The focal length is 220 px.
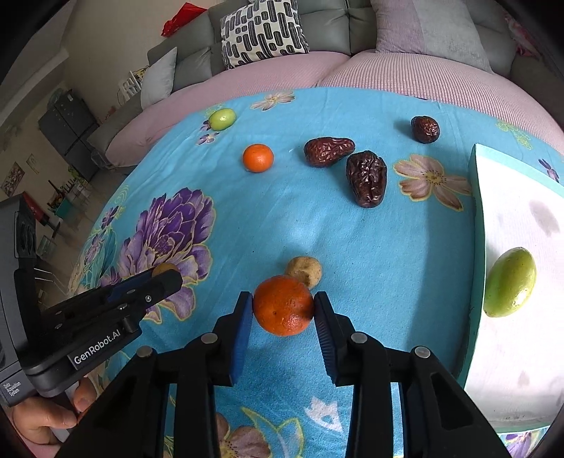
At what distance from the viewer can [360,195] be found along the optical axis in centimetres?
16.0

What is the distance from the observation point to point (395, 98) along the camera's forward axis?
0.245m

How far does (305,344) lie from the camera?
12.8 centimetres

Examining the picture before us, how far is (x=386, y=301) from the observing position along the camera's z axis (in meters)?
0.126

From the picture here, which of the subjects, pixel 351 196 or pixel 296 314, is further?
pixel 351 196

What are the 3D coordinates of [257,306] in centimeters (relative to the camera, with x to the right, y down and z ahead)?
(-1.3, 3.5, 11.3)

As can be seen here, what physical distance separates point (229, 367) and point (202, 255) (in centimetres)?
14.4

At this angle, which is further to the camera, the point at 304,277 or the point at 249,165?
the point at 249,165

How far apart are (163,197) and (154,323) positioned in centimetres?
18.1

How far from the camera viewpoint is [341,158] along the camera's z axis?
0.682 feet

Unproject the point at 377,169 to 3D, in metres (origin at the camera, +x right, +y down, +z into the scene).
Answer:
(0.081, -0.061, 0.160)

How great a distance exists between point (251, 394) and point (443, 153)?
0.937 ft

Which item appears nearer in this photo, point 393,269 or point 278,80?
point 393,269

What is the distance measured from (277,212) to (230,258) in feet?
0.191

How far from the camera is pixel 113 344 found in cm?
7.6

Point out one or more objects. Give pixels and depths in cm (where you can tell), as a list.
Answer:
- tray (480, 224)
- green fruit (222, 118): 32.4 cm

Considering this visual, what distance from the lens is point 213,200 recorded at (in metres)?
0.233

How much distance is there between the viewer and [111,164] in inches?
45.62
